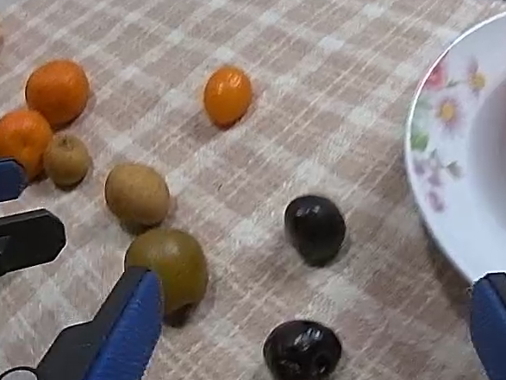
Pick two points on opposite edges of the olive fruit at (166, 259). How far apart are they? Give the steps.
Real size ≈ 3.2 cm
Edge pixels: (144, 232), (199, 301)
Size in pixels = √((199 - 144)² + (301 - 232)²) = 88 px
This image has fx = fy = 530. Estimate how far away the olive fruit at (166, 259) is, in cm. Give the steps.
Distance = focal length · real size / size in pixels = 530 · 3.2 / 88 = 19.3 cm
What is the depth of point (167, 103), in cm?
27.9
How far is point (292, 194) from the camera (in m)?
0.225
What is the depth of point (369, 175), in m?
0.225
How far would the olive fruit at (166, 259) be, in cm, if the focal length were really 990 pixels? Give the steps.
Distance = focal length · real size / size in pixels = 990 · 3.2 / 88 = 36.0 cm
